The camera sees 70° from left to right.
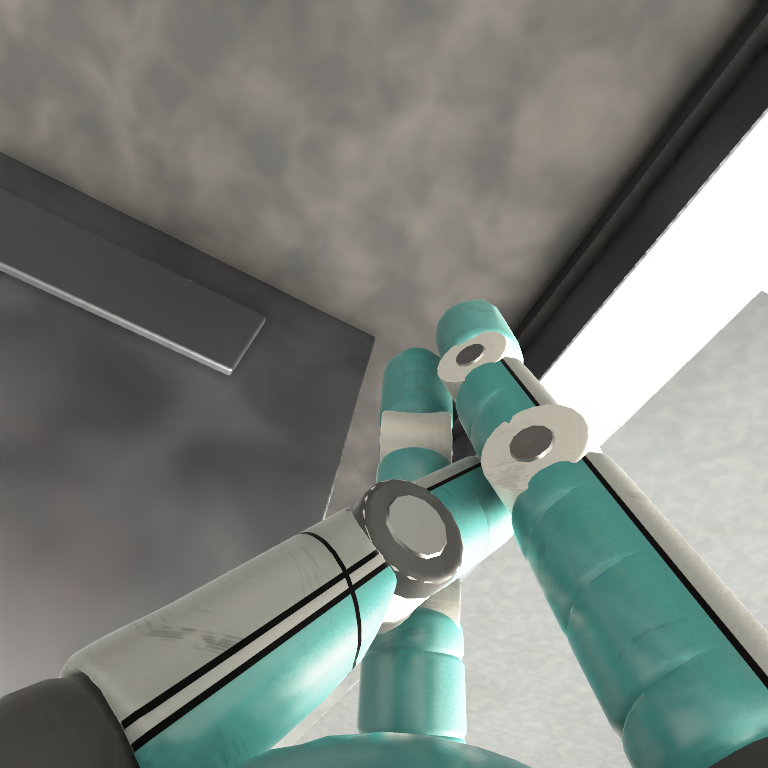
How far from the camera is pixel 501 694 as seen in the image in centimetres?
239.2

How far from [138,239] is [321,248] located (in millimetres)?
130

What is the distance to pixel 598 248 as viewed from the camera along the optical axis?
359 millimetres

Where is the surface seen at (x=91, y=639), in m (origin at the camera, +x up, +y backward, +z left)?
(-0.093, -0.199, 0.106)

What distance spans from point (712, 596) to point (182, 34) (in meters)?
0.401

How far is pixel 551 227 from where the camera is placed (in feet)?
1.229

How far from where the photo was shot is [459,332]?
0.402 ft

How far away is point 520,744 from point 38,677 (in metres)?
3.047

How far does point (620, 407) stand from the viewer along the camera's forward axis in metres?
0.367

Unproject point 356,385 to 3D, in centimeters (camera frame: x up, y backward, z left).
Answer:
(-0.1, -38.2, 1.9)

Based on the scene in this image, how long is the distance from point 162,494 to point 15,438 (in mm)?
67

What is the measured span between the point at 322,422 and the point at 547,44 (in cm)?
25.8

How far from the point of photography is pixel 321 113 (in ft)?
1.156

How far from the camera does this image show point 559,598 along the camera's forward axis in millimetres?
67

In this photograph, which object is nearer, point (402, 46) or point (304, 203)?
point (402, 46)

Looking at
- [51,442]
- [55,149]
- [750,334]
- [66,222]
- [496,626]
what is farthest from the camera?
[496,626]

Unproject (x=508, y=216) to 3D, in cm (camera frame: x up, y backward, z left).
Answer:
(11.5, -37.4, -8.5)

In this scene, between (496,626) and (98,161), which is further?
(496,626)

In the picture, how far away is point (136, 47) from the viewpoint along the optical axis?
34.4 cm

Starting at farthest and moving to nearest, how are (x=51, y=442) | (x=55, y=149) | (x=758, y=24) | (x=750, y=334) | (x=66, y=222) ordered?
(x=750, y=334), (x=55, y=149), (x=66, y=222), (x=758, y=24), (x=51, y=442)

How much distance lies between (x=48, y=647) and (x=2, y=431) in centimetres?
10.1

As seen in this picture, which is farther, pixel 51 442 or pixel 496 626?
pixel 496 626

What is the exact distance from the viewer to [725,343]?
4.347ft
